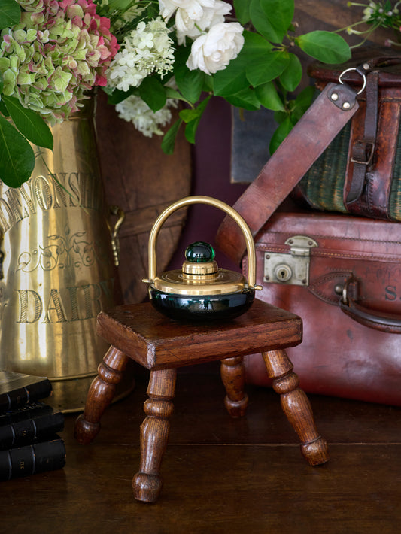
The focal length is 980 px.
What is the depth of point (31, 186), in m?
1.05
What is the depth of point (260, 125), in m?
1.24
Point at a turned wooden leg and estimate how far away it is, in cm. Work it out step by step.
Position in the image: (155, 435)
Edges: (144, 501), (164, 370)
Size in pixels = √((164 - 144)² + (501 - 370)²) = 133 px
True size ≈ 12.4 cm
Distance from the camera = focal length × true size / size in pixels = 980 × 12.4 / 133 = 91.4 cm
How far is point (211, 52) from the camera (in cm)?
99.9
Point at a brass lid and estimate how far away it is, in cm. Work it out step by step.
Position in the image: (200, 275)
Edges: (157, 276), (244, 277)
Size in pixels = √((244 - 157)² + (277 - 276)²) = 87 px
True size ≈ 8.4 cm
Distance from the camera = focal length × true size / size in pixels = 980 × 8.4 / 87 = 94.6 cm
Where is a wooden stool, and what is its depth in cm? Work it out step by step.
Position in the image: (190, 350)
Edges: (91, 386), (292, 365)
Size in pixels = √((292 - 91)² + (386 - 365)²) = 202 px
True size ≈ 19.5 cm
Distance from the camera = focal length × true size / size in pixels = 980 × 19.5 / 202 = 94.6 cm
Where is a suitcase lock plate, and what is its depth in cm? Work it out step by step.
Position in the image: (290, 262)
Edges: (268, 282), (314, 240)
Size in pixels = √((314 - 268)² + (282 - 240)²) = 62 px
True size ≈ 7.0 cm
Distance from the camera = focal length × true size / size in pixels = 980 × 7.0 / 62 = 110.6 cm
